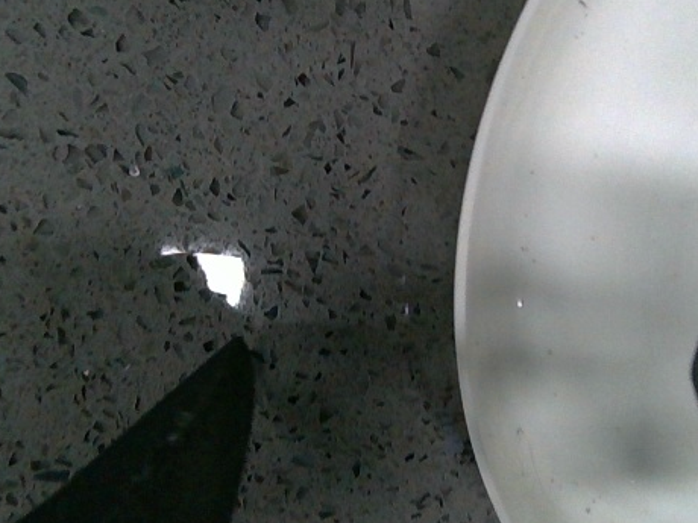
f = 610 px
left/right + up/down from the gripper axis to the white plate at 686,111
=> right 4.0 centimeters, then up 3.4 centimeters
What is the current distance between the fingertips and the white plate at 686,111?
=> 5.8 centimeters
